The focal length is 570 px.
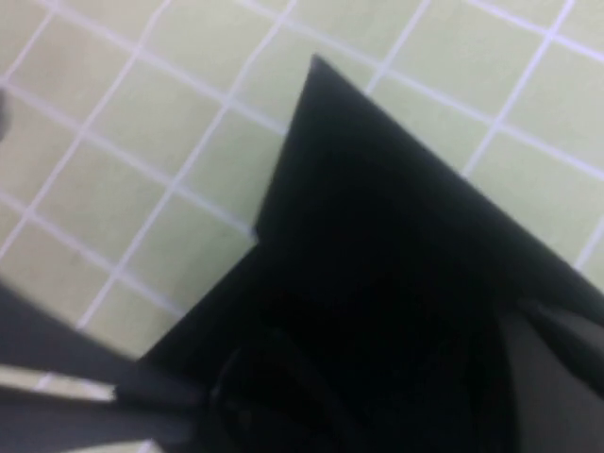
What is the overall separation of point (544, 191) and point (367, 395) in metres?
0.091

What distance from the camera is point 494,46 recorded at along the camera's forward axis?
0.207m

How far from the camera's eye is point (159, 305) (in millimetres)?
212

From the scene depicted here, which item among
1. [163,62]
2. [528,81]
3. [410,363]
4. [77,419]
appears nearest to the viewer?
[77,419]

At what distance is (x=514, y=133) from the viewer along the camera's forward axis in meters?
0.199

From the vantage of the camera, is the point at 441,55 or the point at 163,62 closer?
the point at 441,55

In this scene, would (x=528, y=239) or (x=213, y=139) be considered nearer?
(x=528, y=239)

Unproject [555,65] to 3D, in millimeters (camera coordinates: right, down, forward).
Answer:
(92, -59, 201)

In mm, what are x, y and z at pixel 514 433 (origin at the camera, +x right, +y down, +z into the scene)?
(28, 25, 72)

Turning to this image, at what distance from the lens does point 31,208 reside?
0.230 metres

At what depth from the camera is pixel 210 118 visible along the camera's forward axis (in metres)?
0.222

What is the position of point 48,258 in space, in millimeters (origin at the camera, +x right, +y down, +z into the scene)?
(-96, 10, 224)

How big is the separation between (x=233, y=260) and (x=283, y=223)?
0.023 meters

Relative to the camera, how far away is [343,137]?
210mm

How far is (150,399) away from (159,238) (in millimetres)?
82

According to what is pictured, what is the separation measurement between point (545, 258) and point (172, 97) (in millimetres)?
151

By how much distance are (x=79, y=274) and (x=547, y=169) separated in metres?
0.175

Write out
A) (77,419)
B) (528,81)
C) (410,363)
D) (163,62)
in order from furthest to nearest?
1. (163,62)
2. (528,81)
3. (410,363)
4. (77,419)

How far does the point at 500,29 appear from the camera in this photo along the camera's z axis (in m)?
0.208

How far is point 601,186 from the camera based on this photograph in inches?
7.47

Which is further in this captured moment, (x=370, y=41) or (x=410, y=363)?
(x=370, y=41)

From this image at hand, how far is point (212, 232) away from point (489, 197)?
100mm

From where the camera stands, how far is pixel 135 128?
0.228 m
